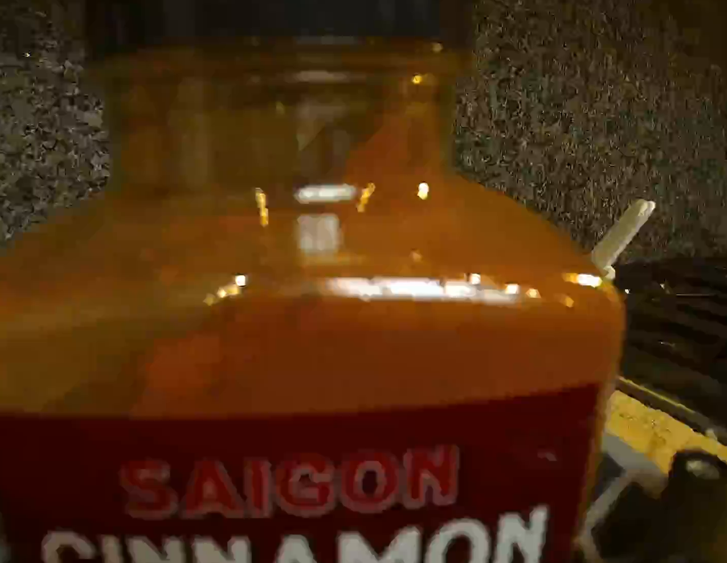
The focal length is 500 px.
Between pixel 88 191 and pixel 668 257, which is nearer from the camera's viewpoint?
pixel 88 191

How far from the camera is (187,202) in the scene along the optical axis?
0.059m

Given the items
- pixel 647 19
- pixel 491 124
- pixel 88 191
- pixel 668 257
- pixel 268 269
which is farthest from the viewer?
pixel 668 257

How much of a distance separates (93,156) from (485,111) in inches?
17.22

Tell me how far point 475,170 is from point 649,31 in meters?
0.393

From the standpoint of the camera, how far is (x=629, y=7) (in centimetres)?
67.1

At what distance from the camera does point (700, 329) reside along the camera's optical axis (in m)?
0.432

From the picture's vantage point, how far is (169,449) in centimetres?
4.9

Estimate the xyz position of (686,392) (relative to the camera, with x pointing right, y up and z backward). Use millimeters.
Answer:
(224, -77, -340)

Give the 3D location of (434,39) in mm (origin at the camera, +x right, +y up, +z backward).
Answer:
(10, 31, -62)

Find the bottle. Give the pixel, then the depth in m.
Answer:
[284,342], 0.048 m

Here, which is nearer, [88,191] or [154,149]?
[154,149]

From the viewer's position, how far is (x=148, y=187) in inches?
2.40

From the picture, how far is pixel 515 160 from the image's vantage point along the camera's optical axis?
2.057ft

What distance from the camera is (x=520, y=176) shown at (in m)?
0.637

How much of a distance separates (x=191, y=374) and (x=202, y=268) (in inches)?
0.43

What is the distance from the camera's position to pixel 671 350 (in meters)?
0.387

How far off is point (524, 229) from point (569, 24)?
69.2 centimetres
